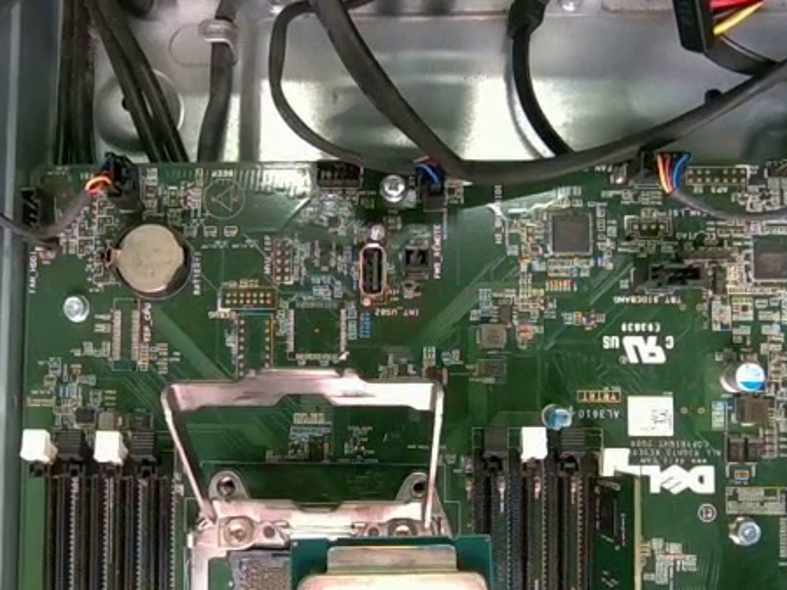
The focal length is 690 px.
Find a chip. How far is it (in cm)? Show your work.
Location: (773, 251)
Edges: (773, 237), (773, 280)
Apparent size = 280 - 237 = 43 px
Physical size ≈ 1.3 cm
Distance from the camera = focal length × physical size / apparent size = 690 × 1.3 / 43 = 20.9 cm
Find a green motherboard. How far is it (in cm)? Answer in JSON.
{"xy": [621, 351], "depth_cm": 19.9}
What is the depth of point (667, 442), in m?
0.20
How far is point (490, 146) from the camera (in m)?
0.22
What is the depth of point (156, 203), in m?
0.21
